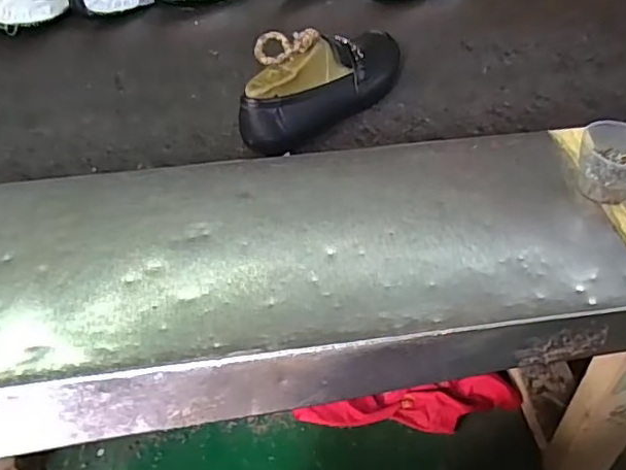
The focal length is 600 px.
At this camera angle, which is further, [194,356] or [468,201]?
[468,201]

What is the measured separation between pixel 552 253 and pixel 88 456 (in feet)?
3.133

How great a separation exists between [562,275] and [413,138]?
0.861 ft

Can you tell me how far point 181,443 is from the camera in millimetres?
1116

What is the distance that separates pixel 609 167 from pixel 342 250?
9.40 inches

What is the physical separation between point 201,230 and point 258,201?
58 mm

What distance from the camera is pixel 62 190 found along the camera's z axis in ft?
1.816

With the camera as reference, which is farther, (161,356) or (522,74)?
(522,74)

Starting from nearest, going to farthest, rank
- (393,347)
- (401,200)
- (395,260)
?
1. (393,347)
2. (395,260)
3. (401,200)

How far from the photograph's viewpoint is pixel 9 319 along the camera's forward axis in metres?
0.451

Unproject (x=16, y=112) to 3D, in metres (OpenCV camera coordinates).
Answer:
(-0.347, -0.143, 0.721)

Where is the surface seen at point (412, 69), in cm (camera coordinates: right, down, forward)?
(12.7, -21.2, 75.6)

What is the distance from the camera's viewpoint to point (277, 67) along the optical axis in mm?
613

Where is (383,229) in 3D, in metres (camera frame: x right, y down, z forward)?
(0.059, -0.005, 0.499)

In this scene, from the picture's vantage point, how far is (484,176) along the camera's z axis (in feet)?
1.756

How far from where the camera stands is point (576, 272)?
1.487ft

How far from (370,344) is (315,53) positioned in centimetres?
34.0

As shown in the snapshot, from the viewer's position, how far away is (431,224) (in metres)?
0.498

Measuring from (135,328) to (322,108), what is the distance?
325mm

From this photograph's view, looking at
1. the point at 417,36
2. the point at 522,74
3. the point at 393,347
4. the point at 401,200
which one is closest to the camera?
the point at 393,347

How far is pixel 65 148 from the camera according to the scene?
672 millimetres

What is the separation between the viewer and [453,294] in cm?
44.5

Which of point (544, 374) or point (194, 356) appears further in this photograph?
point (544, 374)
